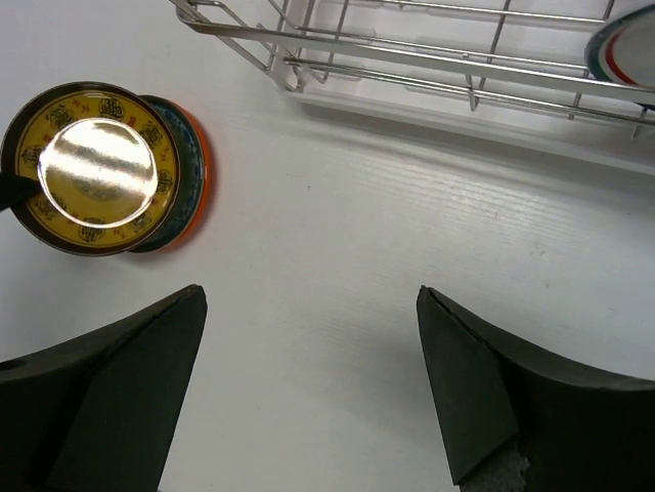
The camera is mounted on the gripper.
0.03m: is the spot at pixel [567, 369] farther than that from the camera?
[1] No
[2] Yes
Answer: [2] Yes
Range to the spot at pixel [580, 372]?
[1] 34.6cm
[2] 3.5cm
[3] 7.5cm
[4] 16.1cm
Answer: [3] 7.5cm
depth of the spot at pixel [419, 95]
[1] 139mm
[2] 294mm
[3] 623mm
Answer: [2] 294mm
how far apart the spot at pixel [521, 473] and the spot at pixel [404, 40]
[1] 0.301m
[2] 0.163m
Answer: [1] 0.301m
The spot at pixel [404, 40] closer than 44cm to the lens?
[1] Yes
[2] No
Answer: [1] Yes
